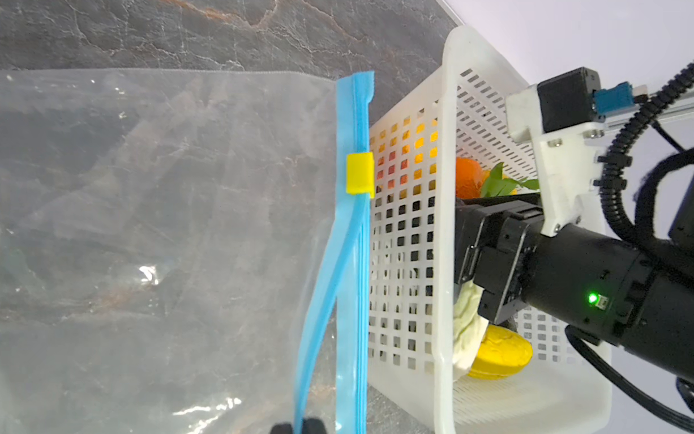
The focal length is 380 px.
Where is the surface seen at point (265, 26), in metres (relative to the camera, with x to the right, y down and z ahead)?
(-0.061, -0.131, 0.280)

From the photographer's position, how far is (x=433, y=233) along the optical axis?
0.249 metres

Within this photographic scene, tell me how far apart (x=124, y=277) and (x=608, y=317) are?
27.0 cm

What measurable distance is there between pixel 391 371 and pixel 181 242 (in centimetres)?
15.6

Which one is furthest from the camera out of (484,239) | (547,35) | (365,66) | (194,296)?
(547,35)

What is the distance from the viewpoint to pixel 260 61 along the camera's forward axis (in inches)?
10.76

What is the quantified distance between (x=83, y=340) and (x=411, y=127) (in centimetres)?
23.8

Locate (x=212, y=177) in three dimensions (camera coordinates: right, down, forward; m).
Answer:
(-0.086, -0.024, 0.233)

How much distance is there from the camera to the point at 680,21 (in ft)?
1.858

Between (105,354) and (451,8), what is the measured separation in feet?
1.683

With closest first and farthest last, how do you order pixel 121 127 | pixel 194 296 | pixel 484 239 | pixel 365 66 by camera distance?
pixel 121 127
pixel 194 296
pixel 484 239
pixel 365 66

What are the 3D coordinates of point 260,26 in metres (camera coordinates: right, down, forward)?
(-0.065, -0.130, 0.277)

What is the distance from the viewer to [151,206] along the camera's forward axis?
0.666 feet

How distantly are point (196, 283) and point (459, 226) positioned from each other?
16.8 centimetres

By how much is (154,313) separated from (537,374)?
1.343ft

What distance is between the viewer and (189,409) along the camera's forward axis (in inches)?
8.24

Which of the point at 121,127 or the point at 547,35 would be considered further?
the point at 547,35

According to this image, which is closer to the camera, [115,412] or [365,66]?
[115,412]

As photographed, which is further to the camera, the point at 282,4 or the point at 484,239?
the point at 282,4

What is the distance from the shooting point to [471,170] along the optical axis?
0.388 metres

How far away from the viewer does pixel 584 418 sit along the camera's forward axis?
0.372 m

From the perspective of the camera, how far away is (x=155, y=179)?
0.206 m

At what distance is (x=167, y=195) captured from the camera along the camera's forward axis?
8.29 inches
